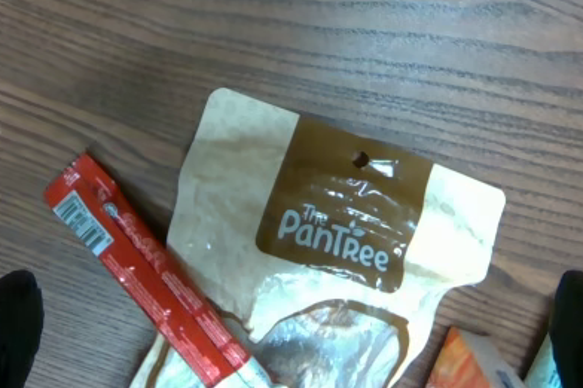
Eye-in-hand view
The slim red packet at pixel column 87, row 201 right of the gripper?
No.
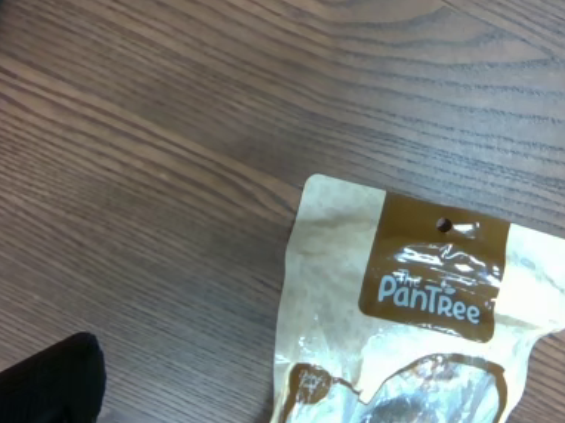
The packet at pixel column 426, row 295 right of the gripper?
Yes.
